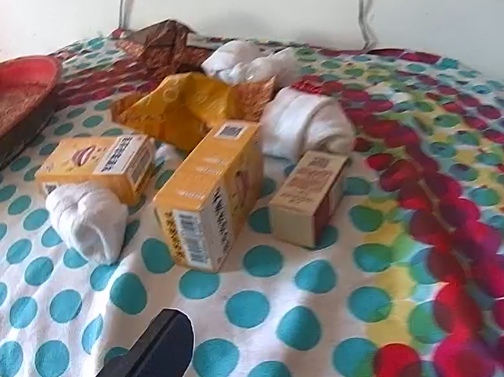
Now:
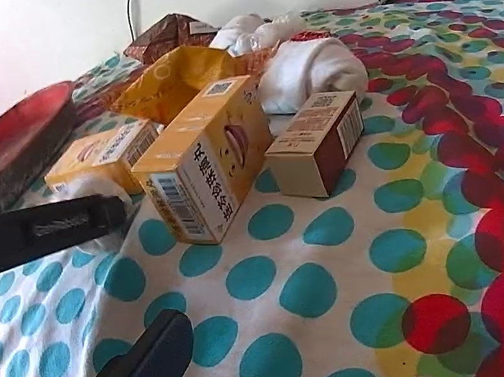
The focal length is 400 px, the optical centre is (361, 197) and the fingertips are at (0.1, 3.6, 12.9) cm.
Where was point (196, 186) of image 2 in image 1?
[210, 224]
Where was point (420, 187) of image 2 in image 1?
[390, 253]
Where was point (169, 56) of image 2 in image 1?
[179, 80]
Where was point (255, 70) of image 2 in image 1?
[249, 104]
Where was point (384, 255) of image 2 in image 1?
[359, 307]
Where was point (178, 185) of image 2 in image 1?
[197, 223]
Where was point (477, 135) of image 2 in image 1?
[440, 213]
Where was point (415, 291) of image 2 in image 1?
[382, 339]
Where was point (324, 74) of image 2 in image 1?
[322, 134]
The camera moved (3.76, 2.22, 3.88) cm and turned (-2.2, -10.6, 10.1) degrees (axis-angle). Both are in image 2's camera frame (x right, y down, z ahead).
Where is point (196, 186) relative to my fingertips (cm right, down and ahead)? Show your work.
In image 1: (210, 224)
Lens distortion: large, but it has little effect on this depth
With the camera's turn undone = (210, 224) rotated by (2.2, 10.6, -10.1) degrees = (295, 226)
Parallax in x = 295 - 196 = 99 px
Pixels from centre = 295 - 361 = -66 px
Depth = (focal length * move right - pixels from centre * move ahead) / parallax = (400 * 3.76 - (-66) * 3.88) / 99 = (1504 - (-256.08)) / 99 = 1760.08 / 99 = 17.8 cm
Right of the camera: about -7.8 cm
Down from the camera: about -0.5 cm
Offset = (right, down, depth) - fingertips = (-7.8, -0.5, 17.8) - (0.1, 3.6, 12.9) = (-7.9, -4.1, 4.9) cm
Would closing now pinch that exact spot? no
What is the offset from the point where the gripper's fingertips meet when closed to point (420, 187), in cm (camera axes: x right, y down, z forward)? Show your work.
In image 1: (390, 253)
Lens distortion: small
With the camera's turn undone = (390, 253) rotated by (2.2, 10.6, -10.1) degrees = (474, 226)
Parallax in x = 474 - 420 = 54 px
Pixels from centre = 474 - 361 = 113 px
Depth = (focal length * move right - pixels from centre * move ahead) / parallax = (400 * 3.76 - 113 * 3.88) / 54 = (1504 - 438.44) / 54 = 1065.56 / 54 = 19.7 cm
Right of the camera = (x - centre x) * depth / focal length = (420 - 361) * 19.7 / 400 = 2.9 cm
Down from the camera = (y - centre y) * depth / focal length = (187 - 197) * 19.7 / 400 = -0.5 cm
Offset = (right, down, depth) - fingertips = (2.9, -0.5, 19.7) - (0.1, 3.6, 12.9) = (2.8, -4.1, 6.8) cm
Would closing now pinch that exact spot? no
